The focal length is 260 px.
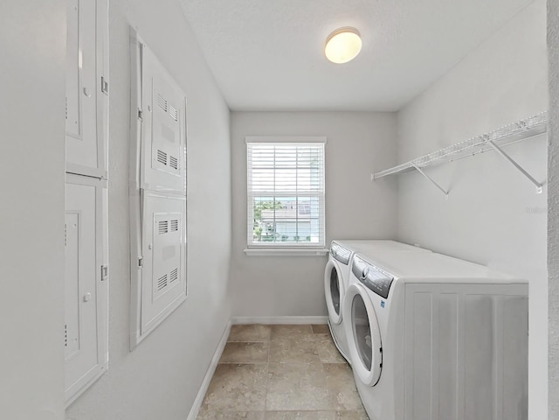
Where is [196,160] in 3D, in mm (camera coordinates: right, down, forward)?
(-538, -322, 1663)

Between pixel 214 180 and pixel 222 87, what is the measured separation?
0.88 m

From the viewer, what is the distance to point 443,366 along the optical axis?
123cm

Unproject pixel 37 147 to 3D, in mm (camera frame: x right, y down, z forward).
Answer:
(-322, -83, 341)

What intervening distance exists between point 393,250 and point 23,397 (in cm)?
217

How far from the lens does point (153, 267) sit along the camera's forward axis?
3.41 ft

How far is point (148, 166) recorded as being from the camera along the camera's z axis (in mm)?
1016

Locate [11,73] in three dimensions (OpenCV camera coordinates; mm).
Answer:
(-316, -161, 301)

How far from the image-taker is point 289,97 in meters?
2.48

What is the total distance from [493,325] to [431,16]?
167 centimetres

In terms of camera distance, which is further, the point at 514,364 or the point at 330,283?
the point at 330,283

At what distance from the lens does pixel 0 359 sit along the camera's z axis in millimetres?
285

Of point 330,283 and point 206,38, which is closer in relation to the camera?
point 206,38

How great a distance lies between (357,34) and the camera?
1.55 m

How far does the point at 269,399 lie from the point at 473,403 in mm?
1189

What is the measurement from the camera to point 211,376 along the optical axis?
6.35 ft

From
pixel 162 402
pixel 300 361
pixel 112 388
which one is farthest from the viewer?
pixel 300 361

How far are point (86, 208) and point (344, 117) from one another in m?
2.70

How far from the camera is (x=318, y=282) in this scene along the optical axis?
2.87 m

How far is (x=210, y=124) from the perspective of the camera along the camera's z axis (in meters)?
2.01

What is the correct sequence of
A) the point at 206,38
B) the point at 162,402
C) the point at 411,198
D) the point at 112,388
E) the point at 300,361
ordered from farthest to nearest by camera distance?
the point at 411,198, the point at 300,361, the point at 206,38, the point at 162,402, the point at 112,388

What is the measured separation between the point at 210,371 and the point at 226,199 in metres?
1.49

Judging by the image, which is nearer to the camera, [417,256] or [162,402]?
[162,402]
